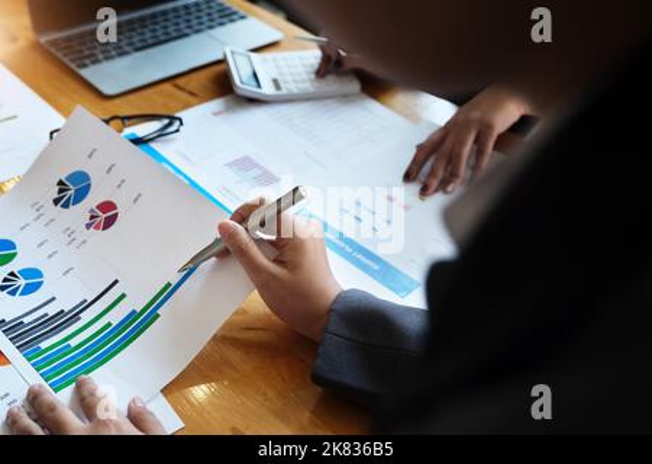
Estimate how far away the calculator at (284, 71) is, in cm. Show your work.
Edges: (229, 77), (357, 78)
Physical size ≈ 19.8 cm
Size in the image = √((357 - 229)² + (78 - 77)²) = 128 px
Focal length ≈ 710 px
Distance from the camera = focal length · physical size / size in the image = 710 · 19.8 / 128 = 109.8 cm
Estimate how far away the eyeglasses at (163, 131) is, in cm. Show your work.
Edges: (49, 131), (179, 130)
Physical size ≈ 18.3 cm
Size in the image = √((179 - 49)² + (131 - 130)²) = 130 px
Distance from the camera = focal length · physical size / size in the image = 710 · 18.3 / 130 = 99.9 cm
